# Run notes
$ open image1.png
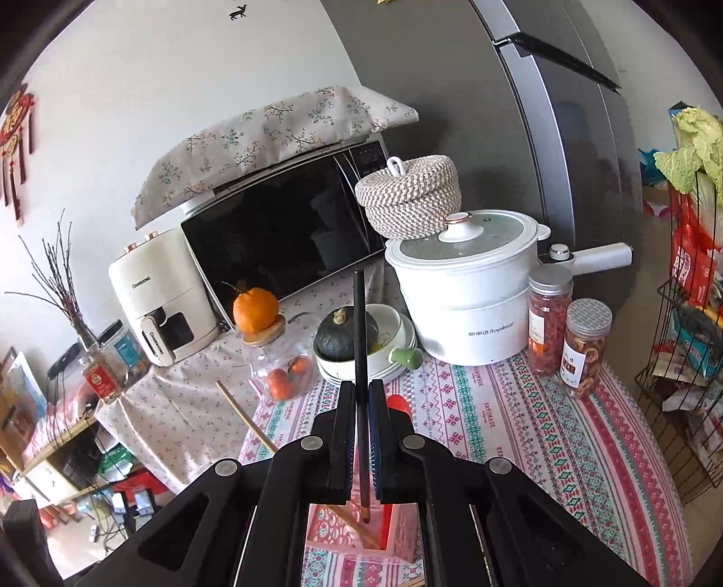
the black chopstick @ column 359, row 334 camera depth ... 13.6 cm
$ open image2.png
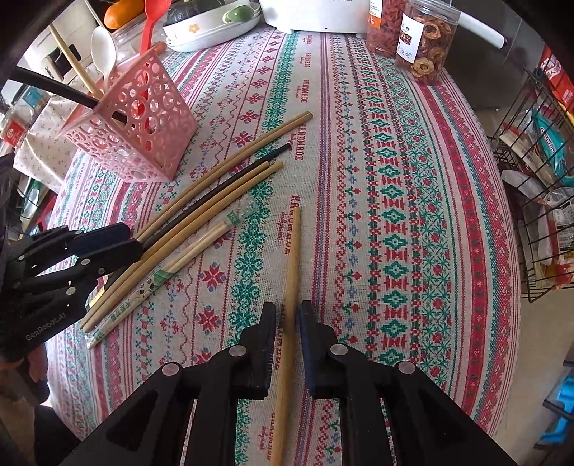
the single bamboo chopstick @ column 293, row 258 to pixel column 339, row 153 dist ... 8.5 cm
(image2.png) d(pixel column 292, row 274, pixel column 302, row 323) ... 3.7 cm
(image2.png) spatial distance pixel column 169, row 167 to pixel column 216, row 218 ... 6.7 cm
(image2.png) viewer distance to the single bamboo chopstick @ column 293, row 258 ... 13.3 cm
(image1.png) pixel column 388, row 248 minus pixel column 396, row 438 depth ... 34.7 cm
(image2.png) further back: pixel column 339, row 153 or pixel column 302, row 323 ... pixel column 339, row 153
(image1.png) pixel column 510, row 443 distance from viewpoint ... 26.8 cm
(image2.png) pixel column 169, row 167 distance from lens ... 15.3 cm
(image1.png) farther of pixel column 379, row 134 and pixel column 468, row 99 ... pixel column 379, row 134
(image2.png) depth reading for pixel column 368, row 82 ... 16.6 cm
